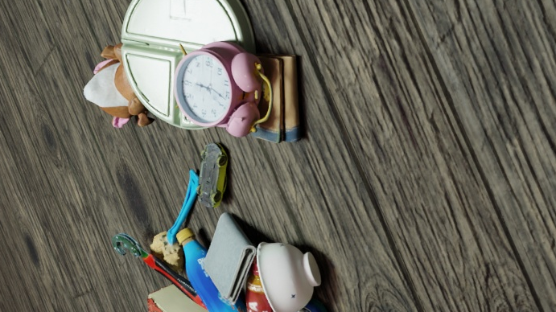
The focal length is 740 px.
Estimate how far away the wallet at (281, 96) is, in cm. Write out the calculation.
Opposite edges: (278, 55), (276, 142)
True span across the line of sight ~ 11.9 cm
Span in pixels = sqrt((278 - 276)**2 + (142 - 55)**2) = 87 px
Depth = focal length * true span / span in pixels = 740 * 11.9 / 87 = 101.2 cm
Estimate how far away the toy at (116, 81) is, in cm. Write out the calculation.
Opposite edges: (107, 45), (141, 126)
True span across the line of sight ~ 14.7 cm
Span in pixels = sqrt((141 - 107)**2 + (126 - 45)**2) = 88 px
Depth = focal length * true span / span in pixels = 740 * 14.7 / 88 = 123.6 cm
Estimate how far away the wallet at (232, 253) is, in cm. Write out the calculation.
Opposite edges: (223, 213), (232, 304)
True span across the line of sight ~ 14.5 cm
Span in pixels = sqrt((232 - 223)**2 + (304 - 213)**2) = 91 px
Depth = focal length * true span / span in pixels = 740 * 14.5 / 91 = 117.9 cm
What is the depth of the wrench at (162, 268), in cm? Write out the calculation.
Opposite edges: (111, 242), (200, 299)
True span across the line of sight ~ 19.4 cm
Span in pixels = sqrt((200 - 111)**2 + (299 - 242)**2) = 106 px
Depth = focal length * true span / span in pixels = 740 * 19.4 / 106 = 135.4 cm
